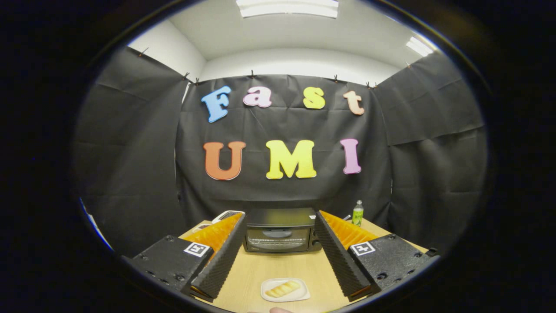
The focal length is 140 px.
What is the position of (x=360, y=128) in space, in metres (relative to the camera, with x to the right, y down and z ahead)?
(0.651, -0.287, 0.996)

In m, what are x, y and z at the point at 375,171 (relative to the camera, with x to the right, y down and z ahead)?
(0.753, 0.114, 0.936)

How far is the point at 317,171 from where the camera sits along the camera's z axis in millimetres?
941

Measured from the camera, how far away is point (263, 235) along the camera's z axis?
45.0cm

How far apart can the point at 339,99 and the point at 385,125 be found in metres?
0.533

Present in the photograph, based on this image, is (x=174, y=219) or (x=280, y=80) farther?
(x=280, y=80)

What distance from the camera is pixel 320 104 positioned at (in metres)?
1.055

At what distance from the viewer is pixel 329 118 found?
1039mm

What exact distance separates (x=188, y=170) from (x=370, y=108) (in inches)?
64.30

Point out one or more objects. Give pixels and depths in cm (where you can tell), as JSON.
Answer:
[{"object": "green-labelled bottle", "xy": [357, 213], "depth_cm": 61.7}, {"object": "small white plate", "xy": [299, 296]}, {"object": "food", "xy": [283, 288]}, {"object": "wooden table", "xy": [278, 264]}, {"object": "toaster oven", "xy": [281, 234], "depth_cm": 42.7}]

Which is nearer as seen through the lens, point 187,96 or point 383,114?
point 187,96

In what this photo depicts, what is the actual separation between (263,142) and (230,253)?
0.922m

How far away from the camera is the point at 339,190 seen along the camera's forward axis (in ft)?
3.010

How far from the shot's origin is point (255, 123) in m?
0.984

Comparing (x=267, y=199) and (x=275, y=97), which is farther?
(x=275, y=97)

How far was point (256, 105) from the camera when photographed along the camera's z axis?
100.4cm

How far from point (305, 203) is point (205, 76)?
1672 mm

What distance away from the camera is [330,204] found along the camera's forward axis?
0.901m
